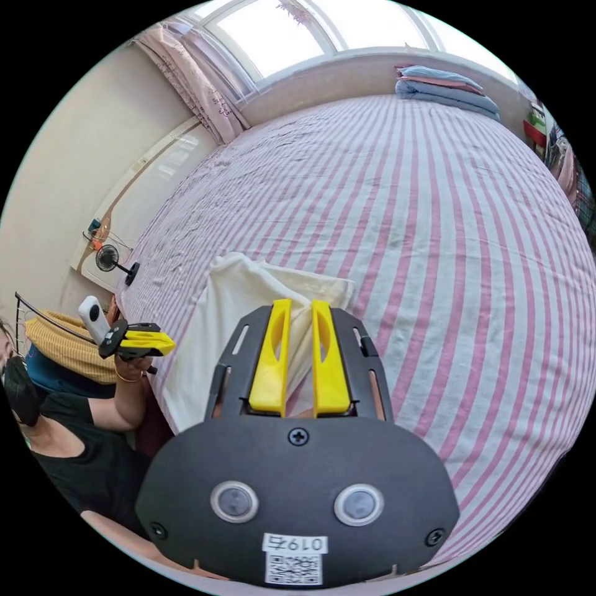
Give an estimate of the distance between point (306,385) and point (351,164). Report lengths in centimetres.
50.5
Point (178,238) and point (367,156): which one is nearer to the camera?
point (367,156)
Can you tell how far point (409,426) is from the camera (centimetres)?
14.2
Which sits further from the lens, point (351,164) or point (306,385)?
point (351,164)
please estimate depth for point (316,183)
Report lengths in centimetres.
38.2
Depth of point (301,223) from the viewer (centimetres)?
33.8
